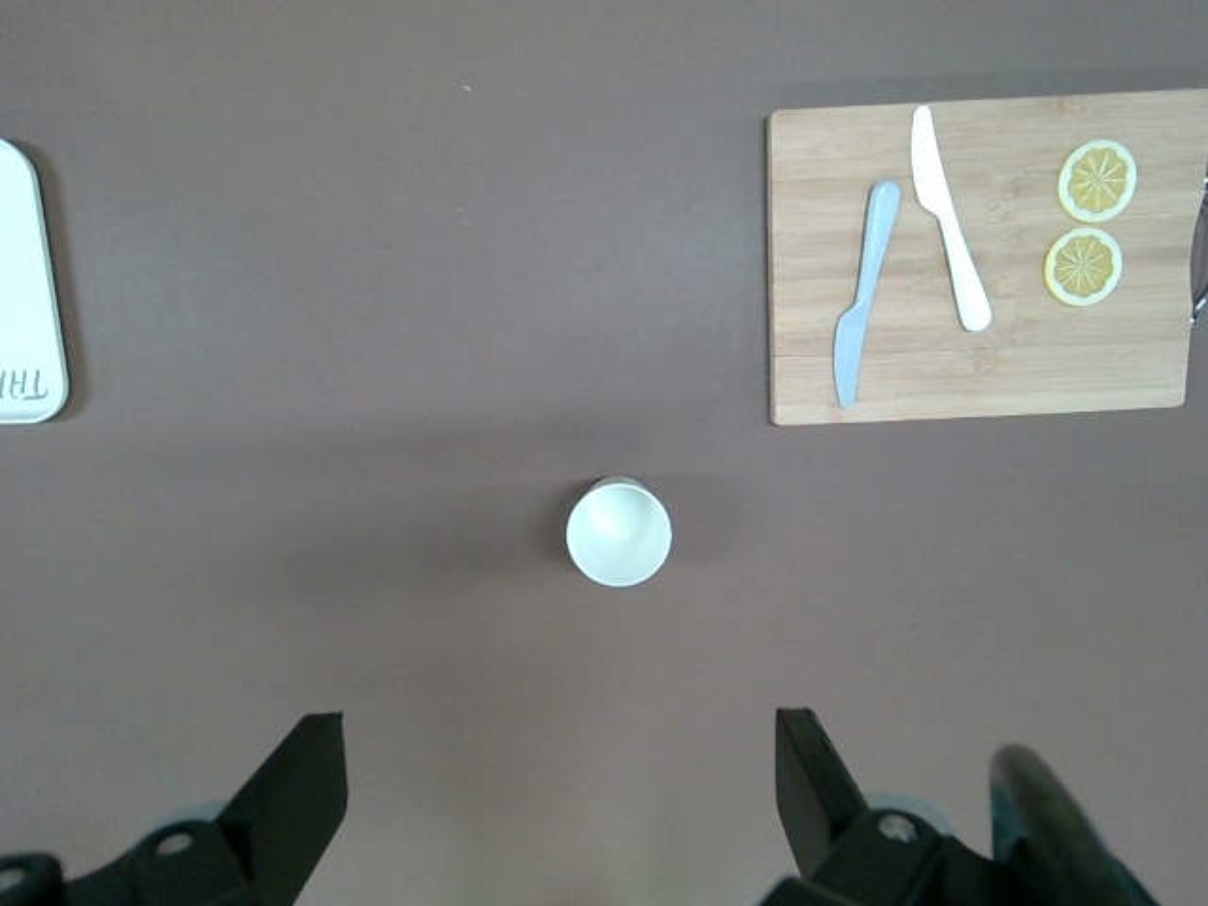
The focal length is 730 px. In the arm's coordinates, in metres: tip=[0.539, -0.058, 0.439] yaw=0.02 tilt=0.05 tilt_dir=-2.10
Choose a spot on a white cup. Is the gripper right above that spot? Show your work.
White cup: at (618, 529)
Going straight down, the gripper lands at: (605, 441)
Gap right in the picture ~ 0.011 m
Gap up in the picture ~ -0.069 m
Picture right, in the arm's axes = (cos(yaw), sin(yaw)) = (cos(0.02), sin(0.02)) = (1.000, 0.020)
Picture up, in the arm's axes = (-sin(yaw), cos(yaw)) = (-0.020, 1.000)
Move = gap right * picture right + gap up * picture up = 0.011 * (1.000, 0.020) + (-0.069) * (-0.020, 1.000) = (0.012, -0.069) m
New position = tip + move = (0.539, -0.058) + (0.012, -0.069) = (0.551, -0.127) m
Distance to move = sqrt(0.012**2 + (-0.069)**2) = 0.070 m
Lined up (within 0.02 m)? 0.070 >= 0.02, so no
